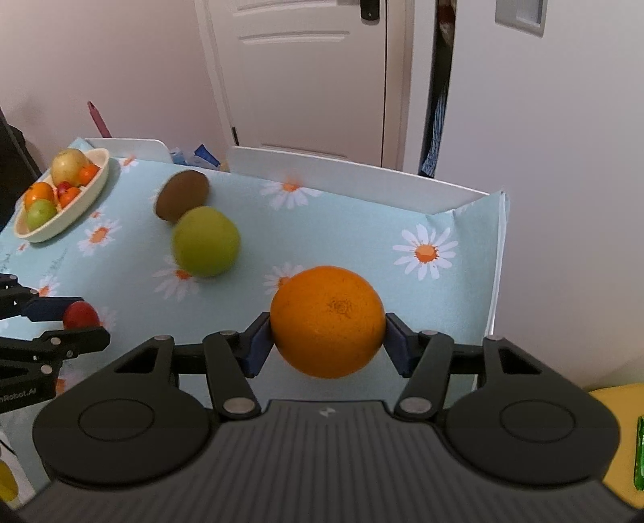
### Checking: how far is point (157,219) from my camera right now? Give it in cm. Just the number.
28.9

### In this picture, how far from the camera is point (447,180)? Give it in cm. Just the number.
31.2

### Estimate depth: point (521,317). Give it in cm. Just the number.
42.7

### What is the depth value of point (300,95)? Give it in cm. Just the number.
112.9

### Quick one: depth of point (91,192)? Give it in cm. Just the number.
30.0

